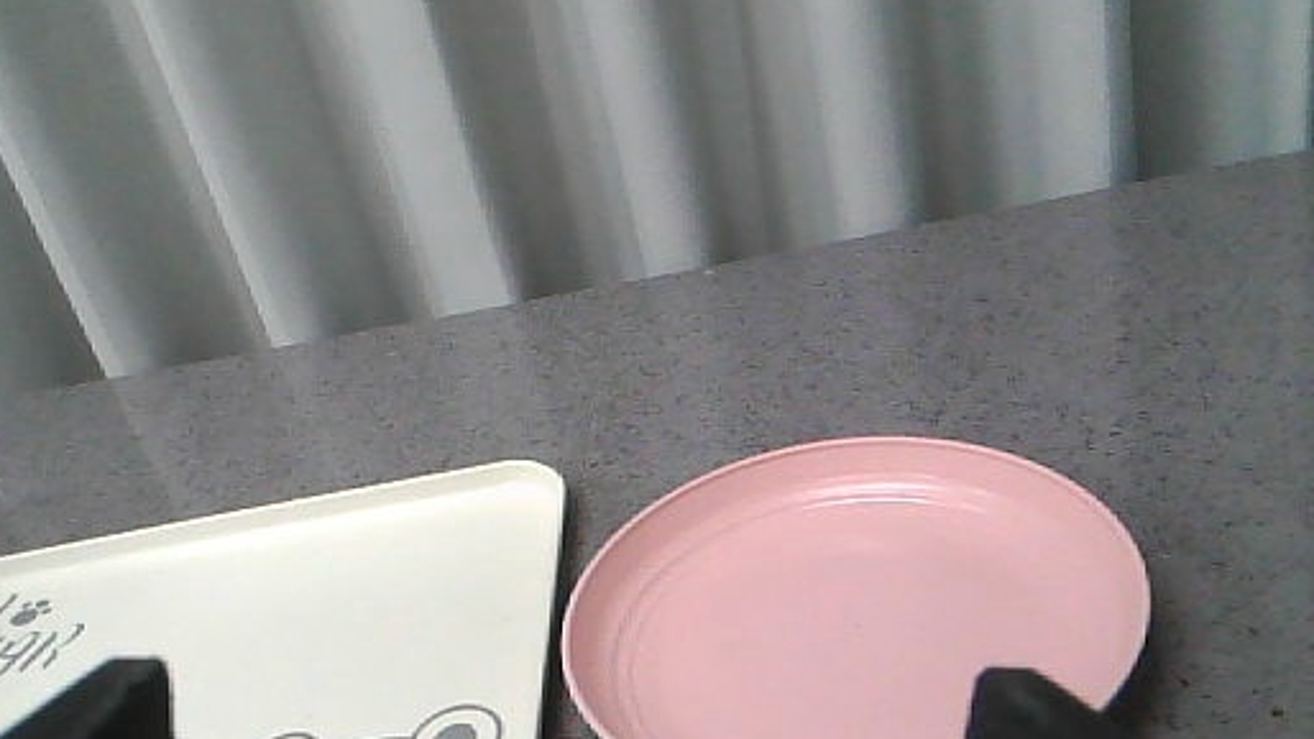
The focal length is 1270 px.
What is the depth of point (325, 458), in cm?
68.0
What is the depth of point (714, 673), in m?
0.45
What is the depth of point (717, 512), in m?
0.51
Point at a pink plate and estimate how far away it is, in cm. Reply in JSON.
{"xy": [778, 637], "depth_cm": 45.7}
